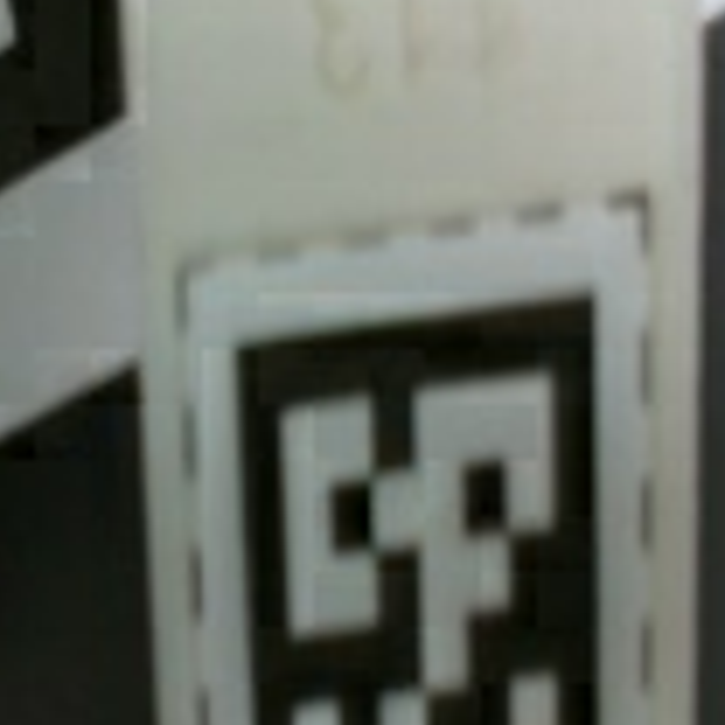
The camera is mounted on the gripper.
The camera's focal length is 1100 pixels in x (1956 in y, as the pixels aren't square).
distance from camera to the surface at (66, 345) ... 8.8 cm.
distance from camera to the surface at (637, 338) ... 6.5 cm.
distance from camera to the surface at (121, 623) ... 9.2 cm.
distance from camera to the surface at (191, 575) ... 6.3 cm.
